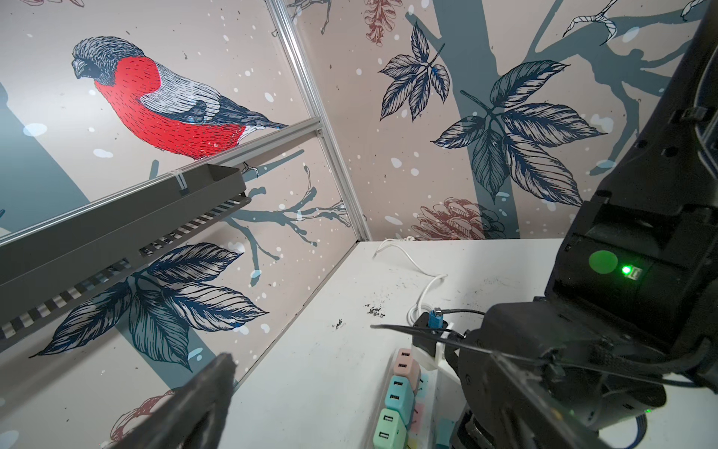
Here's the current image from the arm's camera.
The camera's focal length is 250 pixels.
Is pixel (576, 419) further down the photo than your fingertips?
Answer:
Yes.
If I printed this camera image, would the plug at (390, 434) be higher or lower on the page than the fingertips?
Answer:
In the camera image, the plug at (390, 434) appears lower than the fingertips.
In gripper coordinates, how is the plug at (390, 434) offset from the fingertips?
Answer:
In gripper coordinates, the offset from the fingertips to the plug at (390, 434) is 4.1 cm to the right, 26.1 cm down and 9.9 cm forward.
